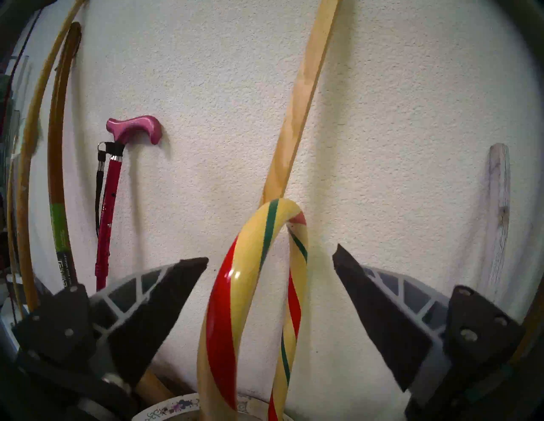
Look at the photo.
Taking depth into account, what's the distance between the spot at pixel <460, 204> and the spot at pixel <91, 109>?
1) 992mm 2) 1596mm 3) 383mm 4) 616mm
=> 4)
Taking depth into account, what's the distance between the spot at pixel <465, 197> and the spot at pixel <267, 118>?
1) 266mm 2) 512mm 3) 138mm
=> 1)
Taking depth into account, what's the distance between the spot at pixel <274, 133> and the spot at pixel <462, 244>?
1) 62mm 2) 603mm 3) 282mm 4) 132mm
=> 3)
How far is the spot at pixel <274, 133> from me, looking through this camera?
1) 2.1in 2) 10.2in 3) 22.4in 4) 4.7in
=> 2)
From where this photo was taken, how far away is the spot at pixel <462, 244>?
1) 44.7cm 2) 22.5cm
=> 2)
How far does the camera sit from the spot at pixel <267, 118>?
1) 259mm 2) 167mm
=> 1)
